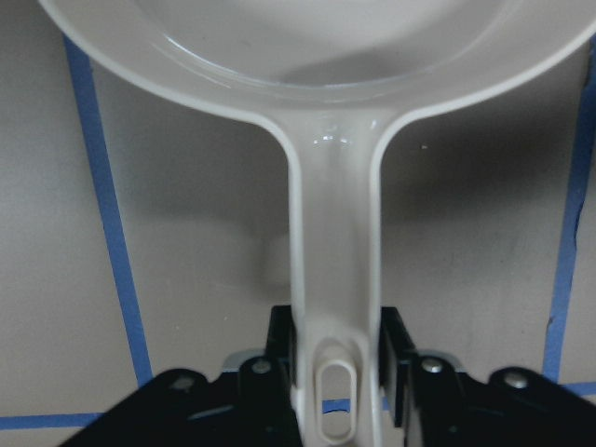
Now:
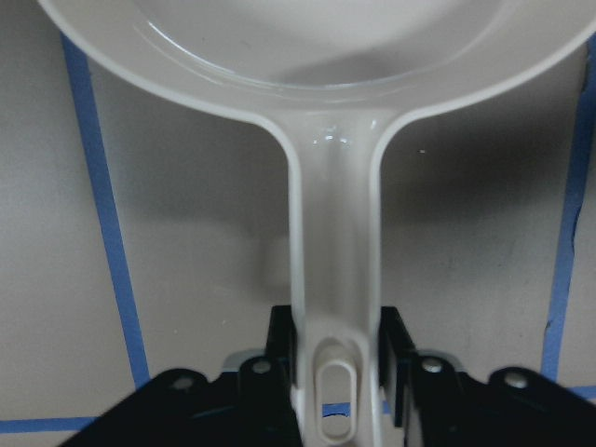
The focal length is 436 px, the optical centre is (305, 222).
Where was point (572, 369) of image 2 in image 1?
[573, 364]
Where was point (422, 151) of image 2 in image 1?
[424, 146]
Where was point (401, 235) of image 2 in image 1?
[403, 231]
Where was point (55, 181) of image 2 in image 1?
[57, 177]
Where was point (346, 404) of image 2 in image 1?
[348, 401]
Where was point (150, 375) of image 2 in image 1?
[152, 372]
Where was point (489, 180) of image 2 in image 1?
[491, 176]
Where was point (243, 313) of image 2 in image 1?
[245, 309]
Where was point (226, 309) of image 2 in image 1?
[228, 306]
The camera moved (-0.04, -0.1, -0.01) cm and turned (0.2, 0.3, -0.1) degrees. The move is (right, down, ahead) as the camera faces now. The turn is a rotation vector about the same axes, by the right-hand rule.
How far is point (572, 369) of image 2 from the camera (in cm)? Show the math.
In image 1: (573, 364)
Lens distortion: small
Corrected for the turn = (573, 364) rotated by (-0.2, -0.3, 0.1) degrees = (570, 366)
Shift in y = 366 - 369 = -3 px, too small to triangulate
Depth by eye ≈ 25.3 cm
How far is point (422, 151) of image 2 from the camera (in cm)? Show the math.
In image 1: (424, 146)
Lens distortion: small
Corrected for the turn = (424, 146) rotated by (-0.2, -0.3, 0.1) degrees = (422, 148)
Shift in y = 148 - 151 = -3 px, too small to triangulate
Depth by eye ≈ 21.3 cm
